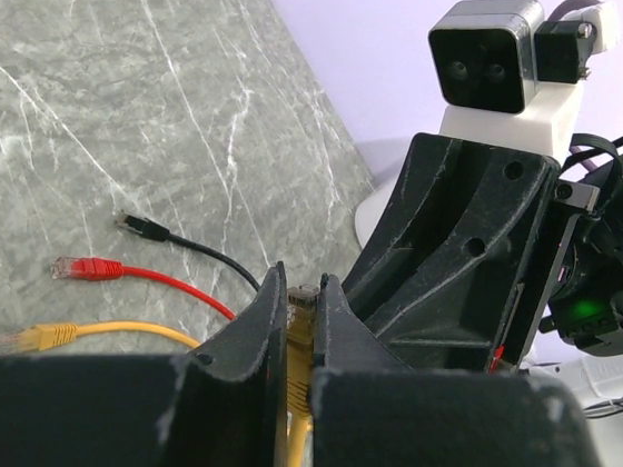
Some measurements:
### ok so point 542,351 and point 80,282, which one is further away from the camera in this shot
Point 542,351 is further away.

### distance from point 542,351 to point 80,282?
Straight line: 840 millimetres.

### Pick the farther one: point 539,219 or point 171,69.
Point 171,69 is further.

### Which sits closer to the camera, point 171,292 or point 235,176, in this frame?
Point 171,292 is closer to the camera.

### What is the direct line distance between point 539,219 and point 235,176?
About 365 millimetres.

